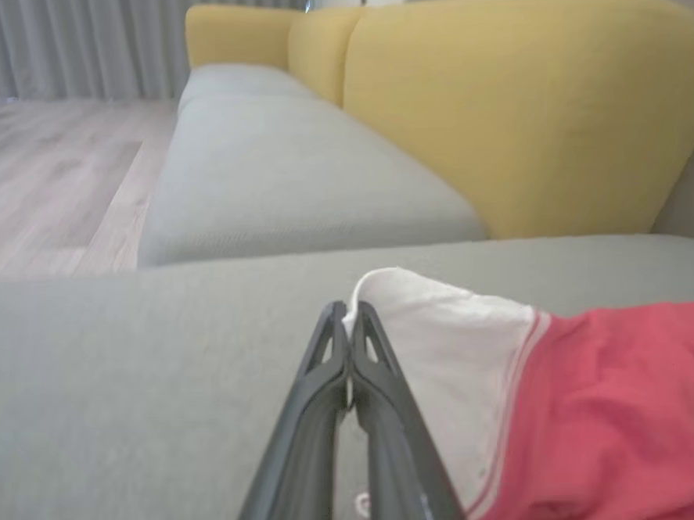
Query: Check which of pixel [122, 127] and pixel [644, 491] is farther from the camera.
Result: Pixel [122, 127].
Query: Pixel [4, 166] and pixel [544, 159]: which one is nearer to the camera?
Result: Pixel [544, 159].
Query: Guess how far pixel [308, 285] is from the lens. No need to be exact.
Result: 0.36 meters.
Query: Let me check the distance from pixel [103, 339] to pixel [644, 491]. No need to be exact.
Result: 0.34 meters.
